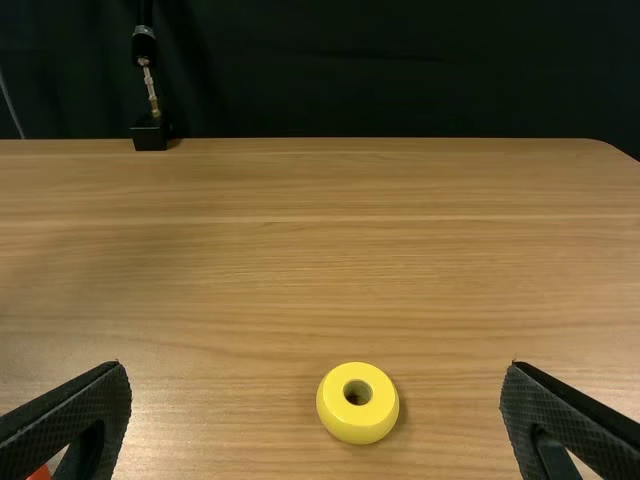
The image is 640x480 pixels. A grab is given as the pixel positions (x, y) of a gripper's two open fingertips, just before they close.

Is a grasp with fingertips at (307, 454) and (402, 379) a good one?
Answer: Yes

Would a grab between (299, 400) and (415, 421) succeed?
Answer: Yes

